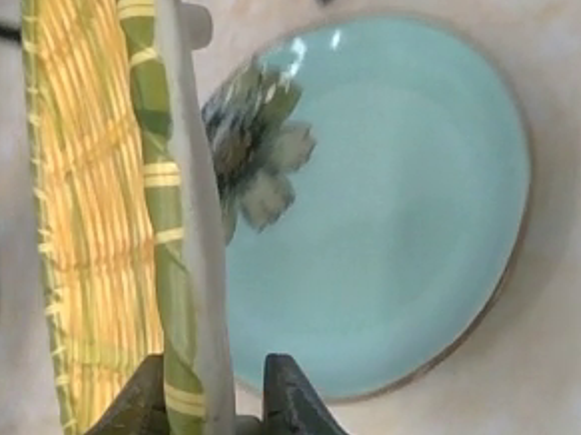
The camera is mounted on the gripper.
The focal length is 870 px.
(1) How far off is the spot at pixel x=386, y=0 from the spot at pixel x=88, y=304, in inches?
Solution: 12.2 inches
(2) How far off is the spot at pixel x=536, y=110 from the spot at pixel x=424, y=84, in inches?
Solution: 2.1 inches
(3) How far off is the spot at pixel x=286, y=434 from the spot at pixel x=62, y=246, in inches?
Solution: 5.5 inches
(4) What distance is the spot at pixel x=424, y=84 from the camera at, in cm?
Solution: 42.7 centimetres
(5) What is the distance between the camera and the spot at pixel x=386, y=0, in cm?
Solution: 47.1 centimetres
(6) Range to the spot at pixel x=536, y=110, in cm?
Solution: 41.2 centimetres
